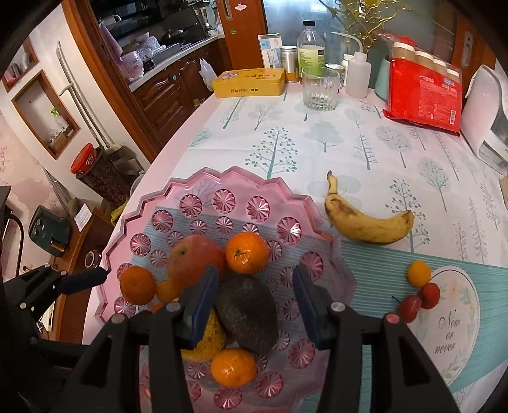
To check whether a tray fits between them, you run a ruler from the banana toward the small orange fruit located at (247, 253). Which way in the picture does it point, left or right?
Left.
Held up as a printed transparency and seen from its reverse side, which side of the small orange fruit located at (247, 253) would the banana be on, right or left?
Left.
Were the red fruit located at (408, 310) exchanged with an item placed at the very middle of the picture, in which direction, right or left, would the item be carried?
Right.
